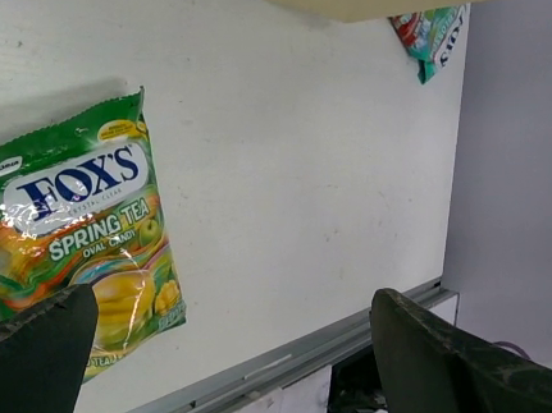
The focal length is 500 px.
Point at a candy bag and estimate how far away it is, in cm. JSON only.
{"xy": [60, 207], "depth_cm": 26.4}
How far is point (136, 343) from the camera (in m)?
0.314
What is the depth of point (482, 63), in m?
0.769
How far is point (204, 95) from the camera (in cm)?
37.2
